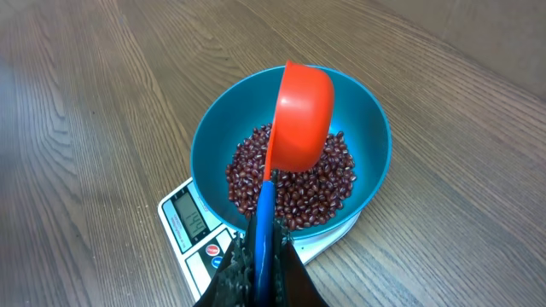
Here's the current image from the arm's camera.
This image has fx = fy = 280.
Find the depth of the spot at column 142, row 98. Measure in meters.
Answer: 0.445 meters.
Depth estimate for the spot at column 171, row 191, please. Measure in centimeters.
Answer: 34.7 centimeters.
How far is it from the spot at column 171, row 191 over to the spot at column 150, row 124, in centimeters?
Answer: 12.3 centimeters.
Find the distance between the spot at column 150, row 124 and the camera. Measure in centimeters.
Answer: 41.2 centimeters.
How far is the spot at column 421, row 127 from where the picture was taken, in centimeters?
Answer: 32.6 centimeters.
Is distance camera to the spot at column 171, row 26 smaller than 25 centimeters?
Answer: No.
